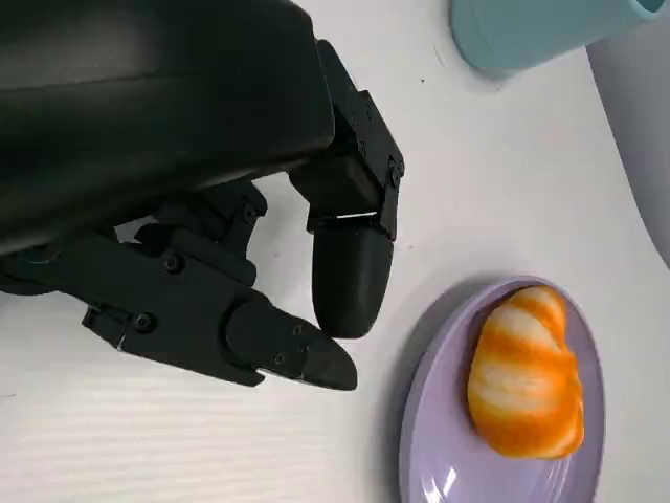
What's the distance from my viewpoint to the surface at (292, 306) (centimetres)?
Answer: Around 19.8 cm.
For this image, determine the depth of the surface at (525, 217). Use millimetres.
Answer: Around 304 mm.
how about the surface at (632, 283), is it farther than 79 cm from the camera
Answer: No.
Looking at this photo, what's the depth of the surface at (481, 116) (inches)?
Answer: Around 11.0 in.
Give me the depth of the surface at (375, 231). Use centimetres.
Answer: Around 13.1 cm.
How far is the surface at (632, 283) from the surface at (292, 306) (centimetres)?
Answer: Around 36.9 cm.
